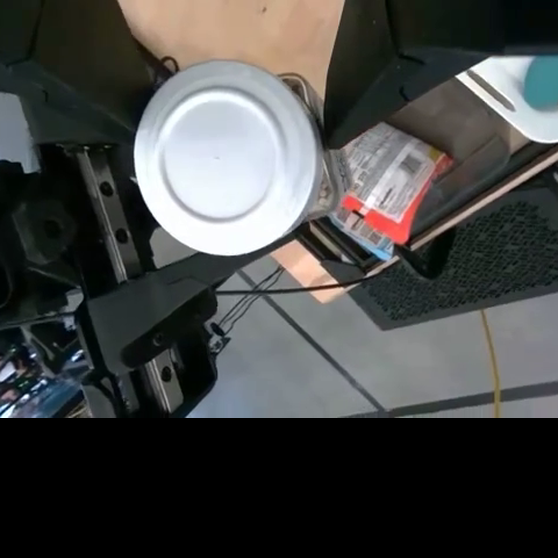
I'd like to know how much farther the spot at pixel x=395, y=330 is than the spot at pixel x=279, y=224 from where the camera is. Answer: 186.0 cm
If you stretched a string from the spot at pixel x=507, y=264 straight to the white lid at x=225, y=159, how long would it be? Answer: 84.2 cm
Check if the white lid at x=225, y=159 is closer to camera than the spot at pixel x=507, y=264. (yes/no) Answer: Yes
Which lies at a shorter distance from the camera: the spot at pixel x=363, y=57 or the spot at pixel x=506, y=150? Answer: The spot at pixel x=363, y=57
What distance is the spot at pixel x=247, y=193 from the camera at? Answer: 8.8 cm
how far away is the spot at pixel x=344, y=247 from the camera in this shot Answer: 59.0 cm
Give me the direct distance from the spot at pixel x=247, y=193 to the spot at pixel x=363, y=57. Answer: 3.8 cm
